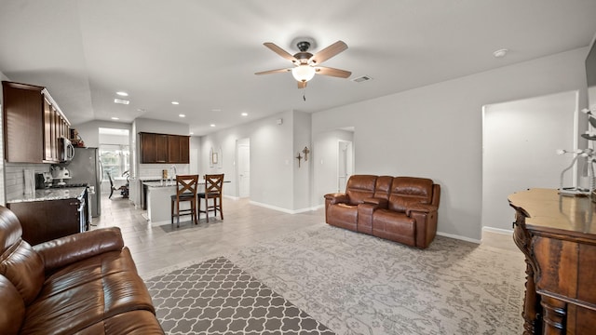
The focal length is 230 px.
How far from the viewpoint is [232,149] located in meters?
8.46

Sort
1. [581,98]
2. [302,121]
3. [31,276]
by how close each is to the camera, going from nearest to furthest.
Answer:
[31,276] < [581,98] < [302,121]

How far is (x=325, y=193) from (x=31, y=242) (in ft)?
18.8

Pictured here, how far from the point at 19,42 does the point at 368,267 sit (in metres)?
4.44

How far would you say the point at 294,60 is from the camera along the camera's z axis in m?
2.45

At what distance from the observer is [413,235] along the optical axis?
134 inches

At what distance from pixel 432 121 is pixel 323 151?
3.03 meters

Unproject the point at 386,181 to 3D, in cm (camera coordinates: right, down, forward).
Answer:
(170, 28, 447)

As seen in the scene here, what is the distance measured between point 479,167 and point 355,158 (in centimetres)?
226

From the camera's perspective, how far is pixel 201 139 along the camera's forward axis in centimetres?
1101

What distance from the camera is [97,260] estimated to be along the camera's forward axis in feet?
6.27

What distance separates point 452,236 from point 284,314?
334 cm

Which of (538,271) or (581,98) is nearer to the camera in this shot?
(538,271)

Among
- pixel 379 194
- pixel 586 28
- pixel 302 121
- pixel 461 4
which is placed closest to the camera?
pixel 461 4

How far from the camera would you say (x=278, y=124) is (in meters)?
6.27

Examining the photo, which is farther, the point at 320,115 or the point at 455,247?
the point at 320,115

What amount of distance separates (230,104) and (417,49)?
153 inches

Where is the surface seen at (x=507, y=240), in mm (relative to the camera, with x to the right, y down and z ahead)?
(3481, 1212, 3828)

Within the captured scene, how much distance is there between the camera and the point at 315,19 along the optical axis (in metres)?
2.17

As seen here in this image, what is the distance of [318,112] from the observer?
6137 millimetres

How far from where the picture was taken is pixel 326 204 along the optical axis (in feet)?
15.6

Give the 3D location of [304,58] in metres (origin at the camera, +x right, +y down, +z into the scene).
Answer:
(0.07, -1.20, 2.53)

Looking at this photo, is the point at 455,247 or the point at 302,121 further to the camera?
the point at 302,121
